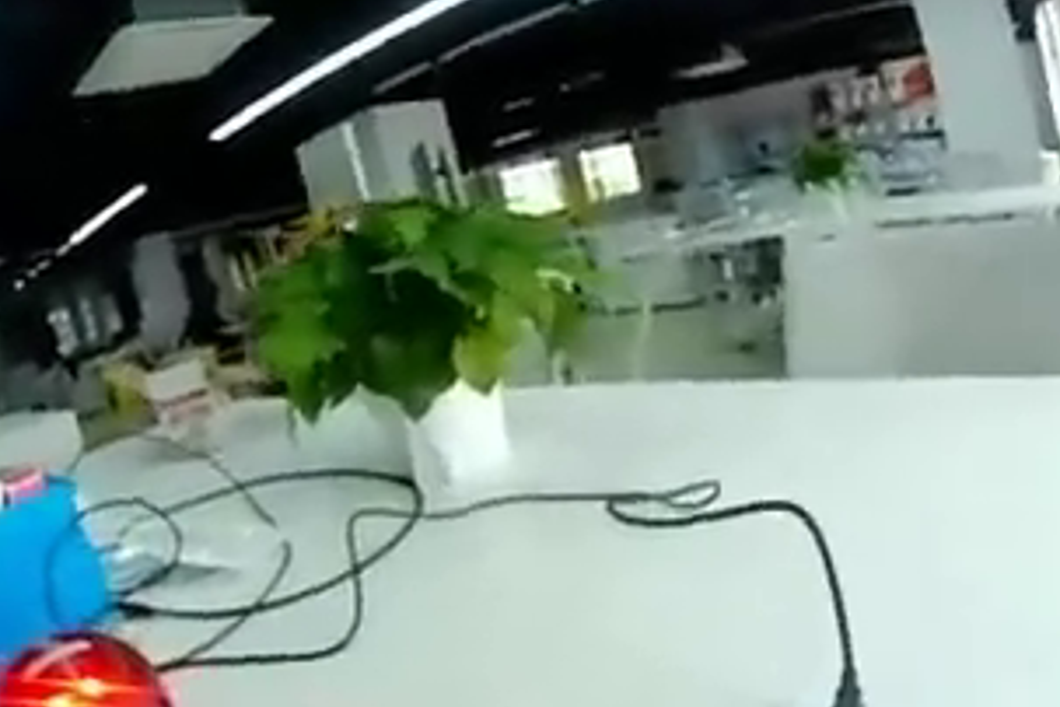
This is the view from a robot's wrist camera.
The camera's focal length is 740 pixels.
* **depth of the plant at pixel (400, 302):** 683mm.
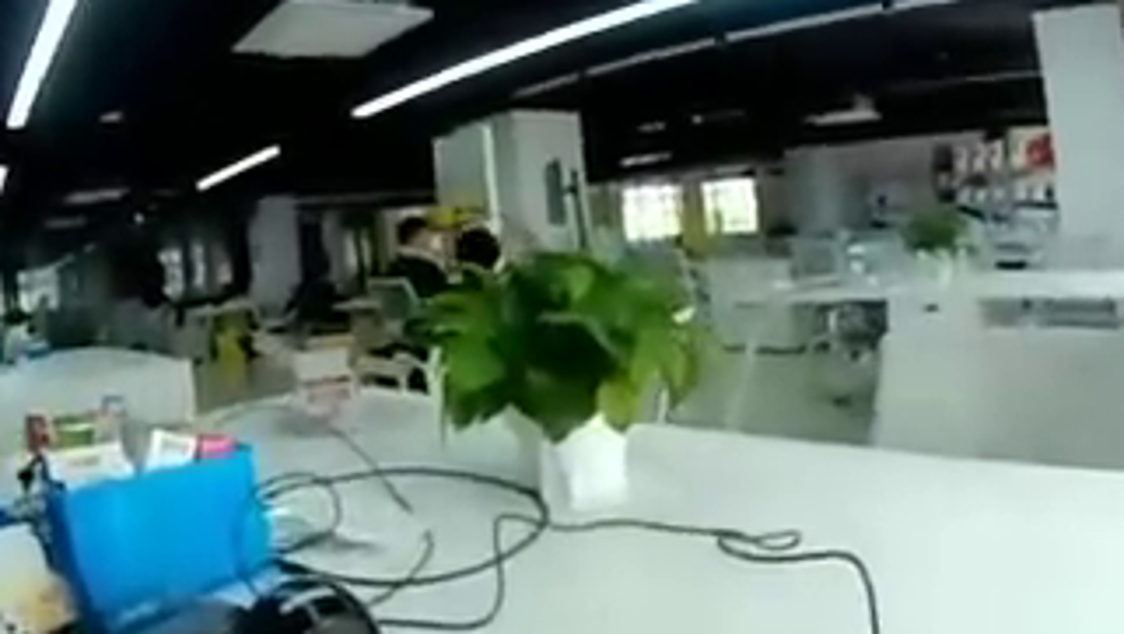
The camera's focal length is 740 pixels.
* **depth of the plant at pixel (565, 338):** 818mm.
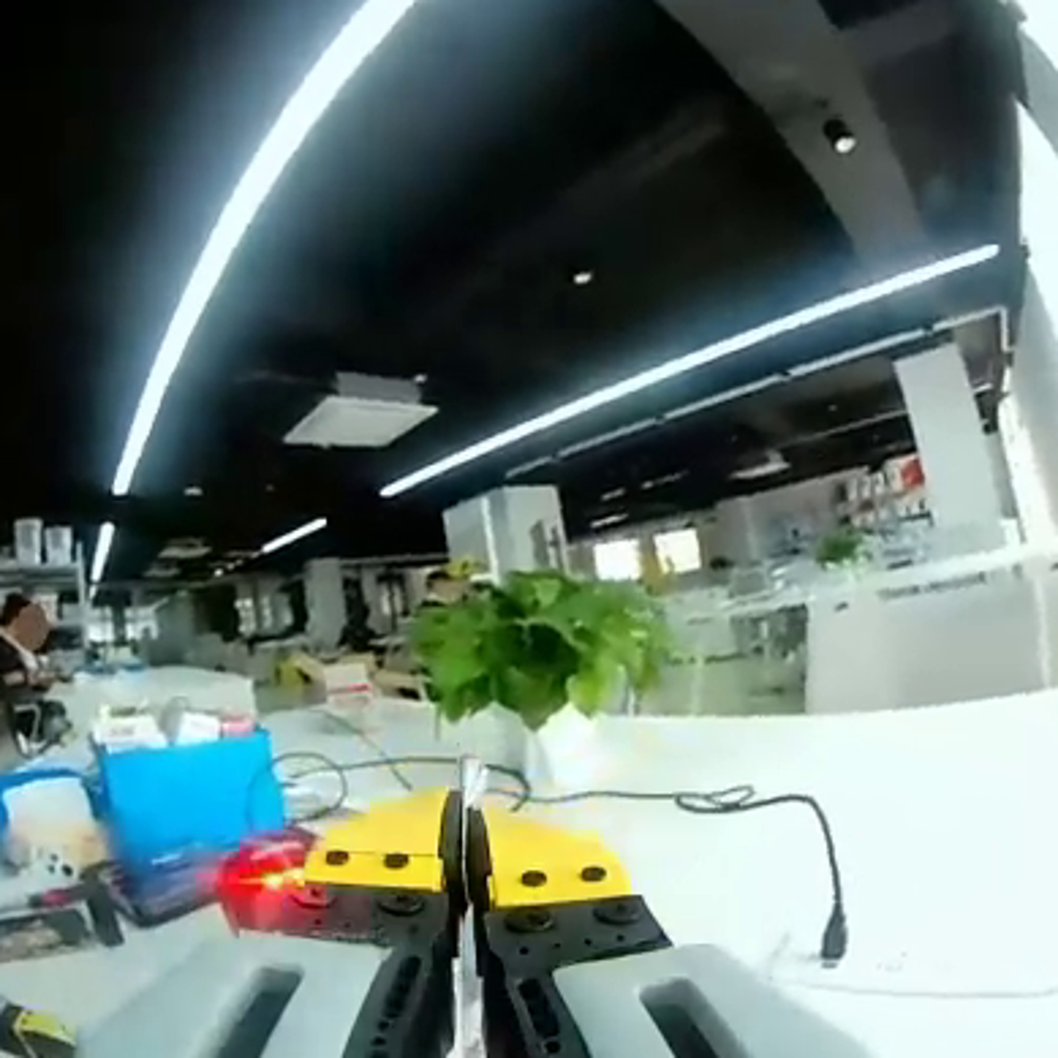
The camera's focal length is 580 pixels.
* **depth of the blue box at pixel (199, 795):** 549mm.
